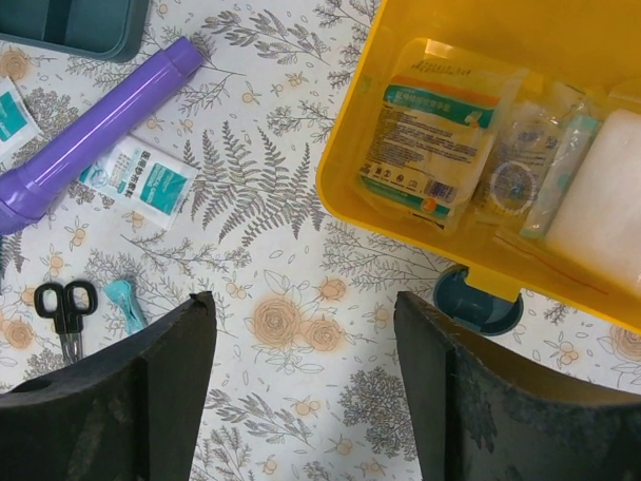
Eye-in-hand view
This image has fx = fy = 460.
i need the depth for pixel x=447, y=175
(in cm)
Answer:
31.4
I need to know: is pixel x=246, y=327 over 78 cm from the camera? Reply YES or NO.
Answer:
NO
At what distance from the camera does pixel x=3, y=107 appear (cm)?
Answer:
40.5
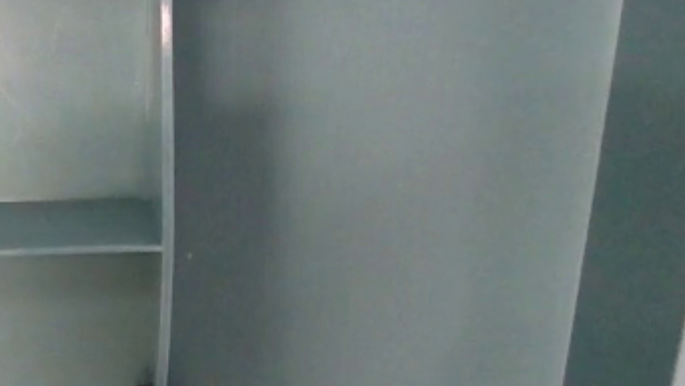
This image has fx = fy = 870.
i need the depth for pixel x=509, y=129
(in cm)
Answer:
15.2
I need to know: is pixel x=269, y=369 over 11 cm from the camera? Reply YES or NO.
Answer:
YES
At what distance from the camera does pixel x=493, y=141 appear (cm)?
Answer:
15.2
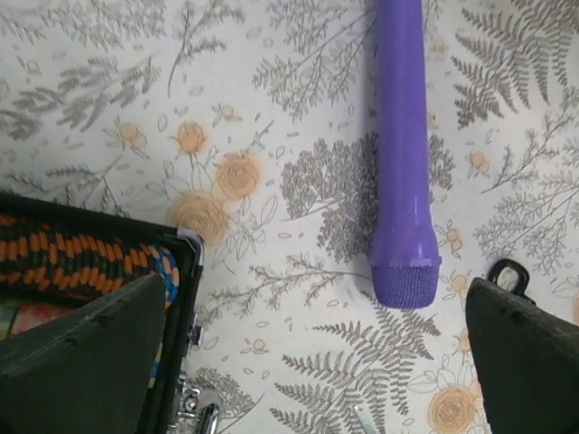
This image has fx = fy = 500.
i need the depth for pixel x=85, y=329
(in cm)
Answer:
10.3
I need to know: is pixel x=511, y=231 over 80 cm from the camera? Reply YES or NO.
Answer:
NO
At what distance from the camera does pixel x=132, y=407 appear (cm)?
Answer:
12.6
